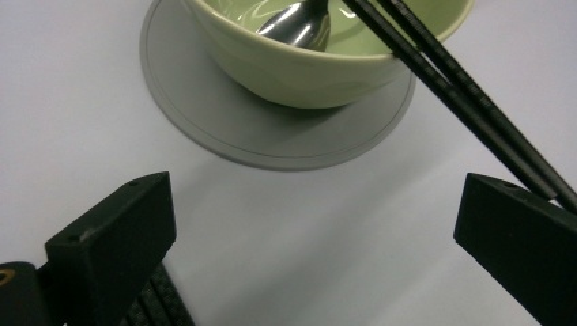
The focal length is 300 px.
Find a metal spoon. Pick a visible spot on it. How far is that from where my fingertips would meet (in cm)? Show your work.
Where the fingertips would meet: at (313, 182), depth ≈ 11.4 cm
Metal spoon: at (297, 26), depth ≈ 13.7 cm
Ahead = object depth − fingertip depth = 13.7 − 11.4 = 2.3 cm
Right of the fingertips ≈ -0.6 cm
Down from the fingertips ≈ -7.1 cm
Total distance = √(ahead² + right² + down²) = √(2.3² + (-0.6)² + (-7.1)²) = 7.5 cm
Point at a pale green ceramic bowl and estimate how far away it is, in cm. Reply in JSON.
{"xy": [301, 78], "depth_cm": 10.4}
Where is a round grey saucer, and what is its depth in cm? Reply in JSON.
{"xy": [271, 136], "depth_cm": 15.1}
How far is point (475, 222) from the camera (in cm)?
8.0
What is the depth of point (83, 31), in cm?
16.5
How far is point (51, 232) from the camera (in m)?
0.125
